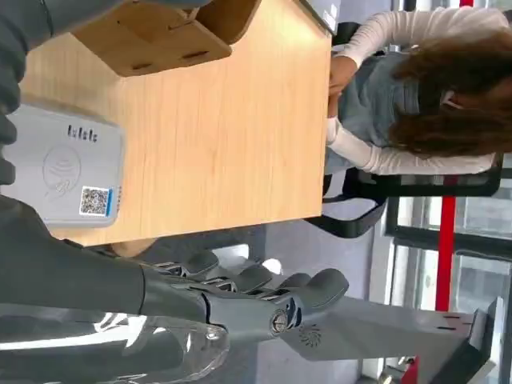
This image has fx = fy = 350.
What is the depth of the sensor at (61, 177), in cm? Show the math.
Actual size: about 8.4 cm
Edge pixels: (58, 226), (67, 111)
Size in pixels = sqrt((67 - 58)^2 + (226 - 111)^2) = 115 px
Distance from the camera = focal length * actual size / size in pixels = 350 * 8.4 / 115 = 25.6 cm
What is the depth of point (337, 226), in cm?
102.1
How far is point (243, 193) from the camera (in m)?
0.468
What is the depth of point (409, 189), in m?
1.120
